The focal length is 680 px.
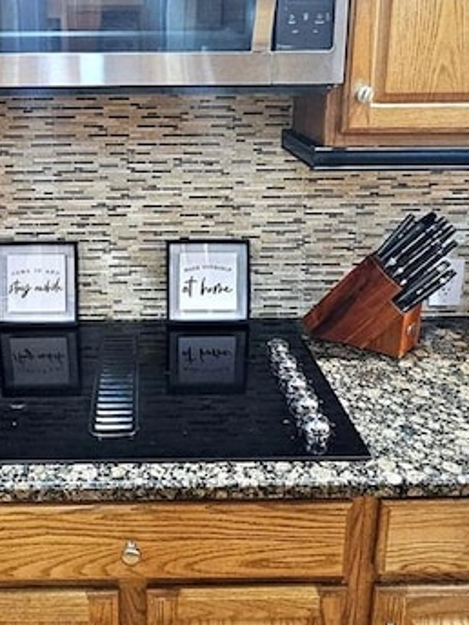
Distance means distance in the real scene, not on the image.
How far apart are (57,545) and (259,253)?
85 cm

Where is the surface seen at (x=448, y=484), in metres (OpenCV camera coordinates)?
(0.34, 0.27, 1.24)

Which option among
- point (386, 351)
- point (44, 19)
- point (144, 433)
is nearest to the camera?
point (44, 19)

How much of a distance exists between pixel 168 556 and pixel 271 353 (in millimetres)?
522

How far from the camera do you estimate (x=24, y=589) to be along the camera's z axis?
125 centimetres

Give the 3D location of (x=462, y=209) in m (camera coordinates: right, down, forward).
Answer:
(0.55, -0.27, 1.76)

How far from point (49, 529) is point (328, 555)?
48 centimetres

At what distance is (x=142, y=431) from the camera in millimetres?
1303

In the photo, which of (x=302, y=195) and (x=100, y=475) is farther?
(x=302, y=195)

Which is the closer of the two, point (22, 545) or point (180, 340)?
point (22, 545)

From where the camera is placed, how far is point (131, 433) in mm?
1294

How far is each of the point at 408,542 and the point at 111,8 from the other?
106 centimetres

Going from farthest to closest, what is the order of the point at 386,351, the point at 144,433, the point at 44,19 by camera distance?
the point at 386,351
the point at 144,433
the point at 44,19

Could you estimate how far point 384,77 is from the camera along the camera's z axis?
51.2 inches

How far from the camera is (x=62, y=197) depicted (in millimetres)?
1619

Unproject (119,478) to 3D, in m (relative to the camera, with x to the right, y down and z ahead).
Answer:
(-0.20, 0.27, 1.17)

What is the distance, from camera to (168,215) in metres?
1.68

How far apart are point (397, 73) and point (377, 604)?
0.97 meters

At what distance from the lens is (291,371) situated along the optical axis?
151 cm

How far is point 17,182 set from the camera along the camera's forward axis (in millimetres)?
1584

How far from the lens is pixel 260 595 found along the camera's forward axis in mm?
1313

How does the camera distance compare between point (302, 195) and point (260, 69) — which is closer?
point (260, 69)

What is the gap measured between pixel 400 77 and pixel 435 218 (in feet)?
1.38
